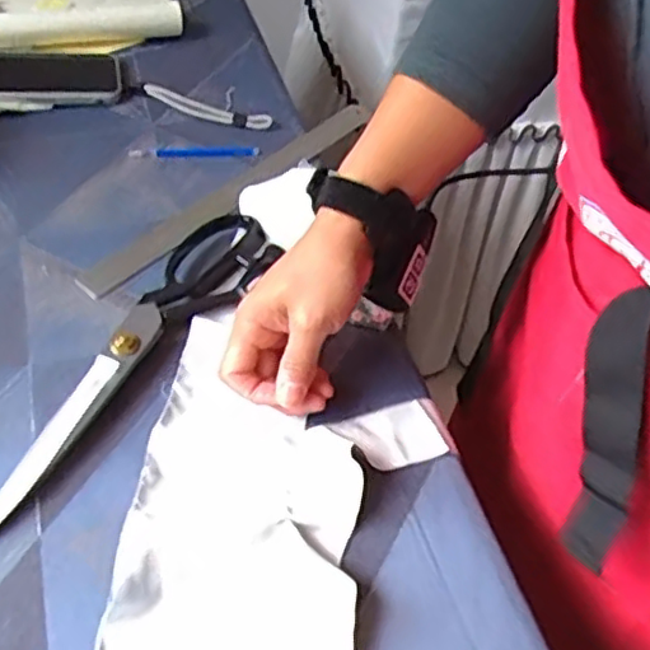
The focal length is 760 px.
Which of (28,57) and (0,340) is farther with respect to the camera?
(28,57)

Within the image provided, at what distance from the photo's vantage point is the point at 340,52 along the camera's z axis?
1200mm

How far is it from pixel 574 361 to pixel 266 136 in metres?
0.366

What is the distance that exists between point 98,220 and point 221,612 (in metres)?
0.329

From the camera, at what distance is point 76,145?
0.646 metres

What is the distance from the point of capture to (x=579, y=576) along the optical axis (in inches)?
20.33

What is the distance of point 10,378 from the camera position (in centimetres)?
49.0

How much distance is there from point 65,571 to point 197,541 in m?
0.075

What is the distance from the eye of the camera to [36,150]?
2.111 feet

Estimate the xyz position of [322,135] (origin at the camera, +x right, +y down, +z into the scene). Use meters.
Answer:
(-0.003, -0.171, 0.681)

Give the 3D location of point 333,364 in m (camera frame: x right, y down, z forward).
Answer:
(0.005, 0.027, 0.519)

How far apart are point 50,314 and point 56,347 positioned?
0.113 feet

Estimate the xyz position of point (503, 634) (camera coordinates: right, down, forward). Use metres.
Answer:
(0.096, 0.168, 0.416)

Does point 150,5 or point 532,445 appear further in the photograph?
point 150,5

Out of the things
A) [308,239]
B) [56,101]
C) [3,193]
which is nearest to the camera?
[308,239]

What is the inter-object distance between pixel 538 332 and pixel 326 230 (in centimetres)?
14.5

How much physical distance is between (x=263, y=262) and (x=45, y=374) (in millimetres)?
175

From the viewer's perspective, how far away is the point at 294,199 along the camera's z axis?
0.633 m

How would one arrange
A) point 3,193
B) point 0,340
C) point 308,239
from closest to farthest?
1. point 308,239
2. point 0,340
3. point 3,193

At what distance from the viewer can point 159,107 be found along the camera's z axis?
0.698 metres

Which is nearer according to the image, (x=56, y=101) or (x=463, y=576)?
(x=463, y=576)

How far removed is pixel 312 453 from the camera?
18.28 inches

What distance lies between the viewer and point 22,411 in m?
0.474
